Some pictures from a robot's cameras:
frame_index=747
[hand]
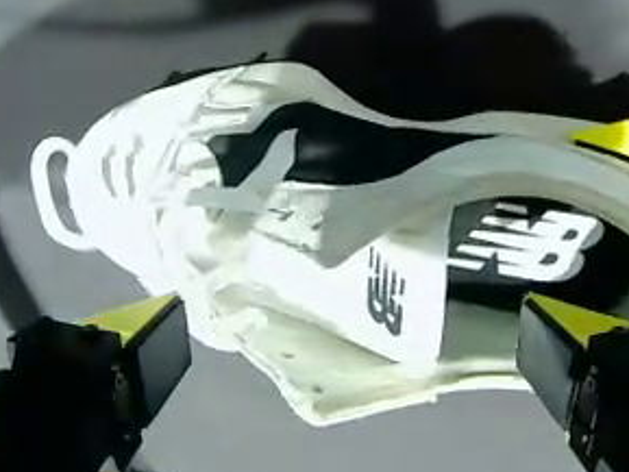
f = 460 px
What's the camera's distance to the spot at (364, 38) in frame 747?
19.4 cm.
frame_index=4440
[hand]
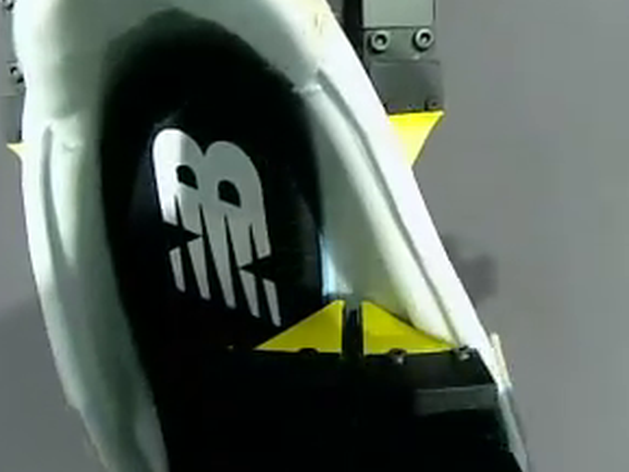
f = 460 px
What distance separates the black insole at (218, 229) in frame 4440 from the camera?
12.3 cm.
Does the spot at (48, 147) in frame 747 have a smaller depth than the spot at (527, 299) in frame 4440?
No.
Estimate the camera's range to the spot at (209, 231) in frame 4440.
12.2 cm.
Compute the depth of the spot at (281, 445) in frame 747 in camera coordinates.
32.6 cm.
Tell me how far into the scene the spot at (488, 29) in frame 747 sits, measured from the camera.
17.5 cm.
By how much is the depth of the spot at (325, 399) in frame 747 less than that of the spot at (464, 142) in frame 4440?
4.1 cm.
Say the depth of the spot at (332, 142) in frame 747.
19.1 cm.
